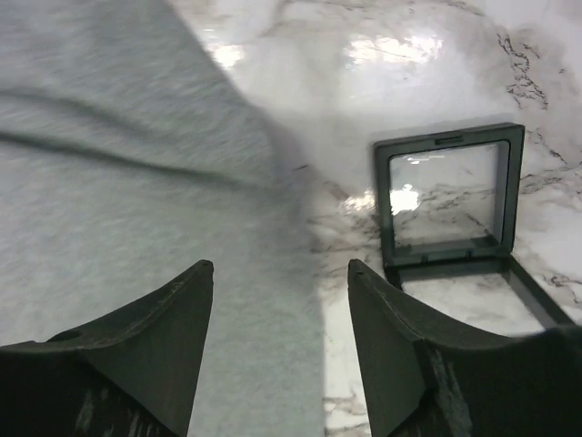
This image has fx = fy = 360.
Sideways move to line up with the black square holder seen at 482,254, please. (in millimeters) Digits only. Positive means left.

-110

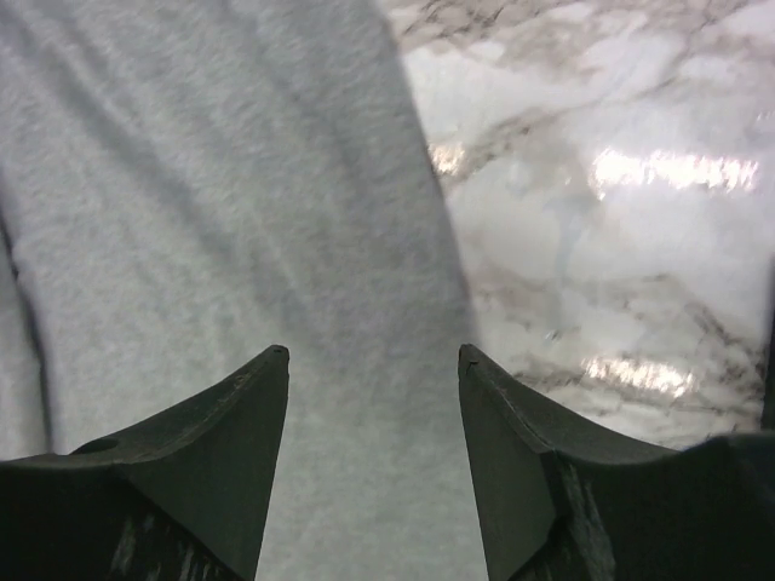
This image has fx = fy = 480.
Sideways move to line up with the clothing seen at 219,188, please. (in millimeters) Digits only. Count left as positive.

+72

